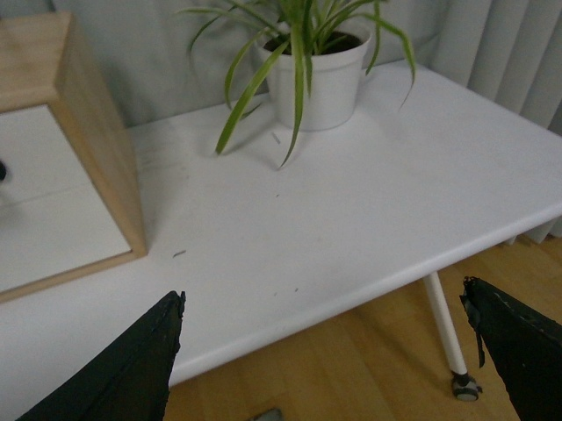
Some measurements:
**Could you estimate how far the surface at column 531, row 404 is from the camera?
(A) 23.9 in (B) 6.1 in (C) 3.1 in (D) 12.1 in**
(C)

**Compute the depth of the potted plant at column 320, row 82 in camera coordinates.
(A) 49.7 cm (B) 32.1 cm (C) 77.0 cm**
(A)

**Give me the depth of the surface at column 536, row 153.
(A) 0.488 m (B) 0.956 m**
(A)

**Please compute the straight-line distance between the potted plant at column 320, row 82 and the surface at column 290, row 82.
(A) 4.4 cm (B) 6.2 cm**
(A)

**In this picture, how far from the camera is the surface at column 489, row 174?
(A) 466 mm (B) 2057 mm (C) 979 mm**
(A)

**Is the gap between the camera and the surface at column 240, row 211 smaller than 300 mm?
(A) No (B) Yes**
(A)

